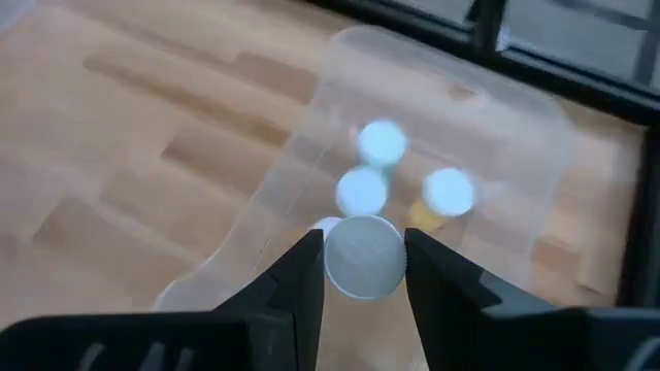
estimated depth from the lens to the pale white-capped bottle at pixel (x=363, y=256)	4.0 inches.
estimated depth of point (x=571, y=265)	9.1 inches.
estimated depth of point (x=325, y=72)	11.0 inches.
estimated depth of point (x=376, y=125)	7.4 inches.
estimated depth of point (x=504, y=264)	9.1 inches.
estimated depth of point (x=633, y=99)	10.0 inches.
